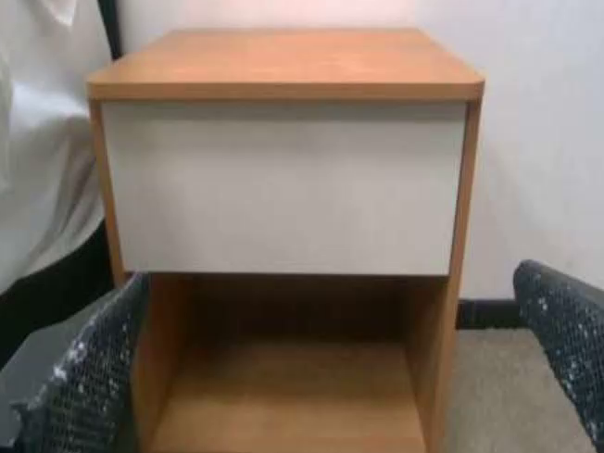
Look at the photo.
Say the depth of point (221, 266). No need to be exact. Say it as you would aloud. Answer: Fifty-two centimetres.
Work out how far point (437, 133) is from the camera's viewpoint. No need to be exact. Say it as you would aloud. Answer: Forty-seven centimetres.
Find which of point (122, 110) and point (519, 141) lies farther from the camera. Answer: Point (519, 141).
Which is farther from the spot the photo was taken from, point (366, 74) or point (364, 12)? Answer: Point (364, 12).
What's the distance from my viewpoint to point (423, 351)? No need to be exact. Say it as you would aloud. Answer: Sixty-four centimetres.
